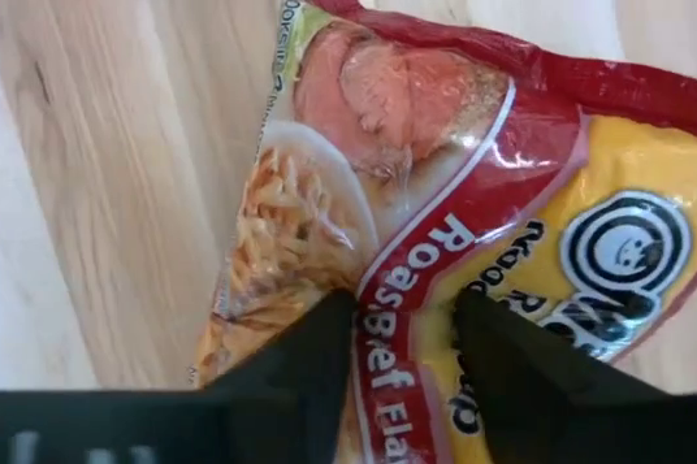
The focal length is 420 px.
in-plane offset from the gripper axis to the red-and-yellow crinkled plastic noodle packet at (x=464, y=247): 0.9 centimetres to the right and 2.5 centimetres up.
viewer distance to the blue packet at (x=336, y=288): Not visible.
